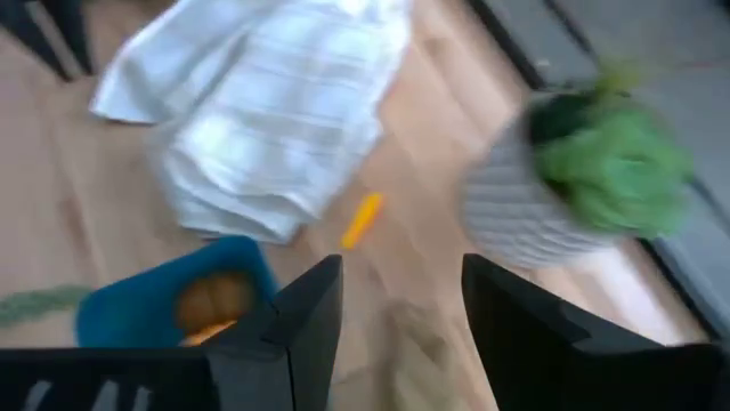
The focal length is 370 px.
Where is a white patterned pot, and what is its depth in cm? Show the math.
Pixel: (522, 228)
Edges: (485, 158), (562, 262)
Apparent size = √((562 - 485)² + (262 - 158)²) = 129 px
Physical size ≈ 11.3 cm
Depth = focal length · physical size / apparent size = 370 · 11.3 / 129 = 32.4 cm
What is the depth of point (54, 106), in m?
0.359
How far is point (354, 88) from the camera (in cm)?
37.9
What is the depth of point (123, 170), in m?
0.346
